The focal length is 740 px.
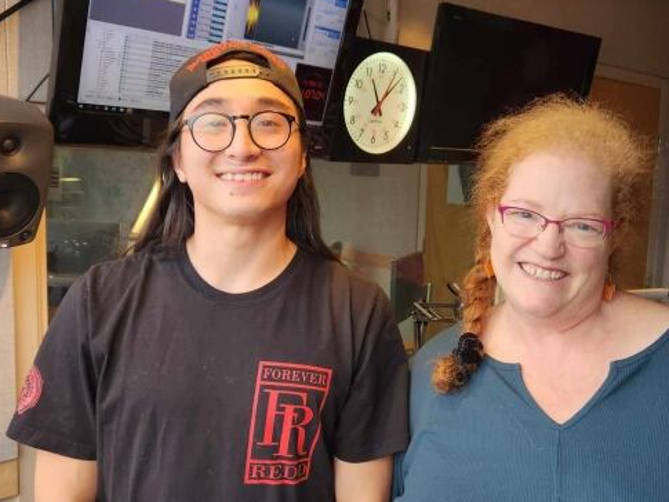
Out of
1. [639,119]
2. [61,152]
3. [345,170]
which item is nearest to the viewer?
[61,152]

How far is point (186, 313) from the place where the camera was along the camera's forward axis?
1207 millimetres

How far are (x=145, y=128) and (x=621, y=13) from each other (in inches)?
112

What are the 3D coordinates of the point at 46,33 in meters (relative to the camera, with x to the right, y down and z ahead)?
(-0.71, -0.54, 1.88)

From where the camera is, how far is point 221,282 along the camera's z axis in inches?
48.2

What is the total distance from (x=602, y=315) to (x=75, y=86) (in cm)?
130

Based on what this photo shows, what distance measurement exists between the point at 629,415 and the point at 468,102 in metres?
1.90

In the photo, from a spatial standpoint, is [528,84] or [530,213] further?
[528,84]

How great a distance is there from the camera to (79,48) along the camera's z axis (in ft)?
5.71

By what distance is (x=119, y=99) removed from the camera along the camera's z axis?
186 cm

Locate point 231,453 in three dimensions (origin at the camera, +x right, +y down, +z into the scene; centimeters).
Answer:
(-16, 31, 116)

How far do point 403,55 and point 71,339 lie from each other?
170cm

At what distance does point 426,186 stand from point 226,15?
1.32 metres

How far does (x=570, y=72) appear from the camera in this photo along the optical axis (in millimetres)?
3003

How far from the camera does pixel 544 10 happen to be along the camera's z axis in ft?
10.9

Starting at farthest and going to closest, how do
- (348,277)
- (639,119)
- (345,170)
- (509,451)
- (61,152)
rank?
(639,119) → (345,170) → (61,152) → (348,277) → (509,451)

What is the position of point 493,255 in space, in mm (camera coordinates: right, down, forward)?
(256, 8, 1170)

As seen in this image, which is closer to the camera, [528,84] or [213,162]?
[213,162]

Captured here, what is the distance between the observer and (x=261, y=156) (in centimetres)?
117

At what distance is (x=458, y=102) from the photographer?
275 cm

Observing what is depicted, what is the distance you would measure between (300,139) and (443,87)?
5.19ft

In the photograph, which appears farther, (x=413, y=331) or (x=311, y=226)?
(x=413, y=331)

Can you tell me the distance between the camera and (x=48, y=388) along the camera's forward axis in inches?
47.3
